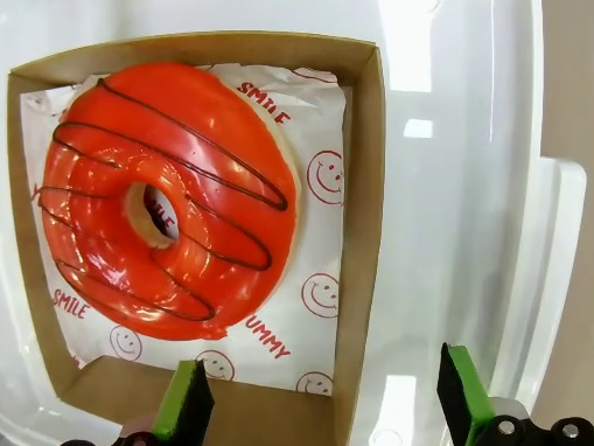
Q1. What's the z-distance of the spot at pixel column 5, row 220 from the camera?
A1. I'd say 18.4 cm.

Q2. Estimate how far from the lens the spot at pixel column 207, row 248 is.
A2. Roughly 11.9 cm from the viewpoint.

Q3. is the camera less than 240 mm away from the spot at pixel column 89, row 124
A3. Yes.

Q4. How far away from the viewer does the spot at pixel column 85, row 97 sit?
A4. The camera is 11.9 cm from the spot at pixel column 85, row 97.

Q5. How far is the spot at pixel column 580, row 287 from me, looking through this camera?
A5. That's 14.1 cm.

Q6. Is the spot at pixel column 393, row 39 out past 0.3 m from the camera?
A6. No.

